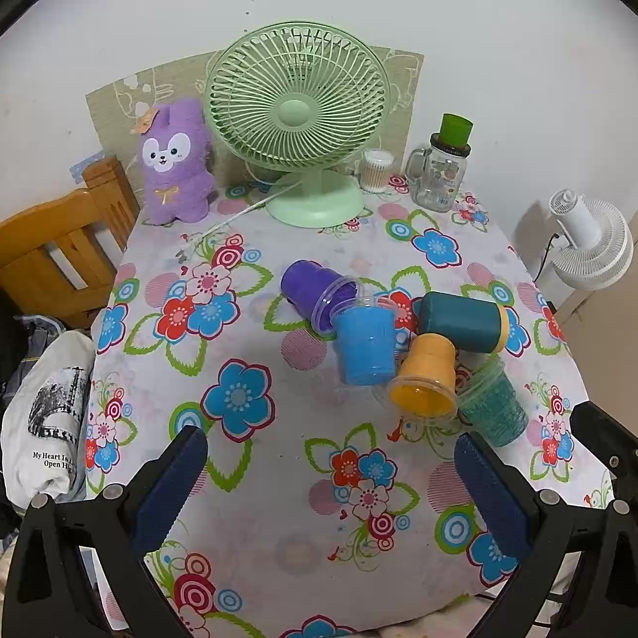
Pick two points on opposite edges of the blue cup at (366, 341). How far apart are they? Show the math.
Physical size ≈ 6.2 cm
Endpoints: (336, 341), (395, 341)
Apparent size = 395 - 336 = 59 px
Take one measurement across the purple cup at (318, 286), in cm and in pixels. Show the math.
Physical size ≈ 6.2 cm
Endpoints: (301, 314), (330, 269)
Apparent size = √((330 - 301)² + (314 - 269)²) = 54 px
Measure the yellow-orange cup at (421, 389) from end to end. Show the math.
Physical size ≈ 9.2 cm
Endpoints: (420, 335), (422, 419)
Apparent size = √((422 - 420)² + (419 - 335)²) = 84 px
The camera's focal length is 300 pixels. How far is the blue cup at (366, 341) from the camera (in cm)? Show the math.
Distance from the camera = focal length · physical size / apparent size = 300 · 6.2 / 59 = 31.5 cm
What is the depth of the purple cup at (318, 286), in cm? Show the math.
Distance from the camera = focal length · physical size / apparent size = 300 · 6.2 / 54 = 34.4 cm
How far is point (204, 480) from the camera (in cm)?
27.6
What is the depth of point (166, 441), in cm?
29.3
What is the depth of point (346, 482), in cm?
28.5
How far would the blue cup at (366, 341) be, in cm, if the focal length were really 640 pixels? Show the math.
Distance from the camera = focal length · physical size / apparent size = 640 · 6.2 / 59 = 67.3 cm
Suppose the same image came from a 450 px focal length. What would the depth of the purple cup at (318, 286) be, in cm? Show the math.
Distance from the camera = focal length · physical size / apparent size = 450 · 6.2 / 54 = 51.7 cm
